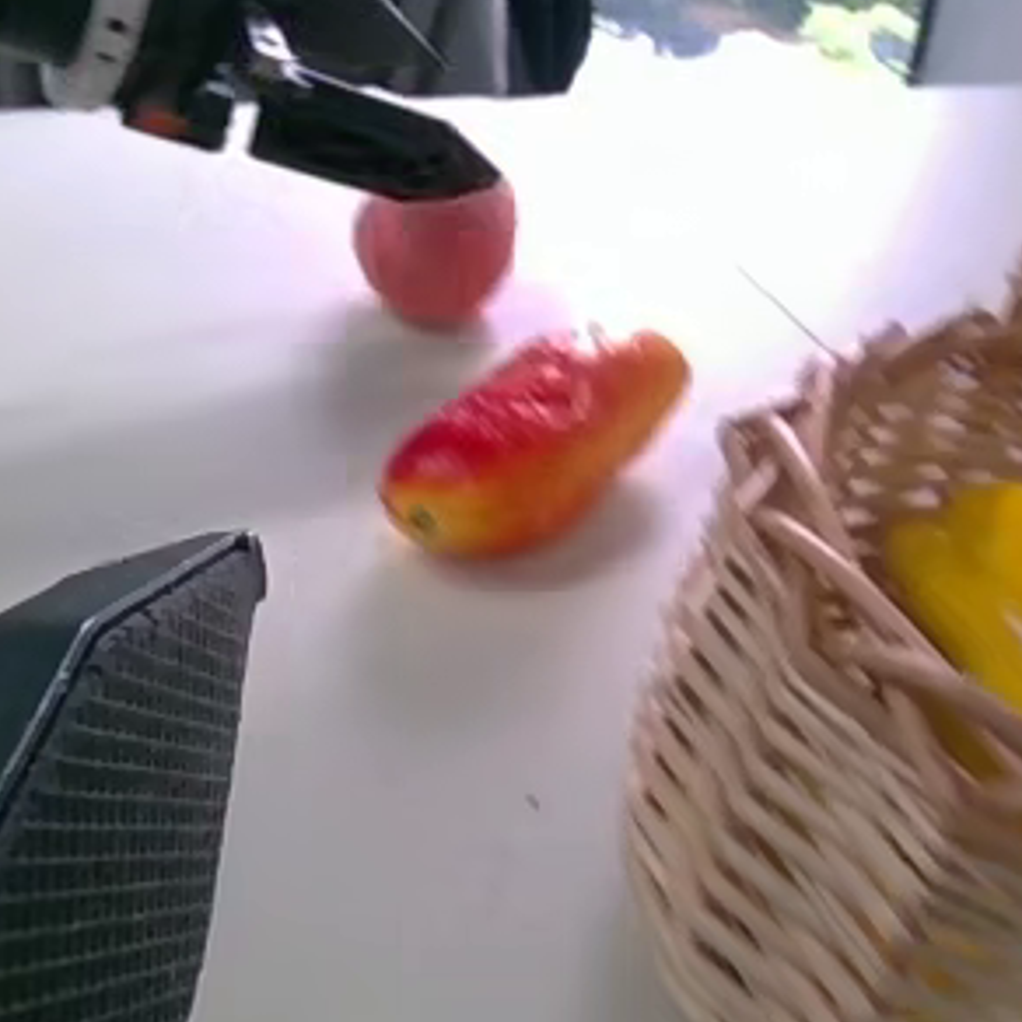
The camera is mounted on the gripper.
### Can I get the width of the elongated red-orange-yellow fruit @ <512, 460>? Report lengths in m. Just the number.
0.047

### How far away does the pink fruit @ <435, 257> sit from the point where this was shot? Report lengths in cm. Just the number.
47.8

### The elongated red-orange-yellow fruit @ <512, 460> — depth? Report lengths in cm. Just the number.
37.4

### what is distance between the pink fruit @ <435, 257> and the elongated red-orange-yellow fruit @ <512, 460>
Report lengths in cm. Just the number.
13.2

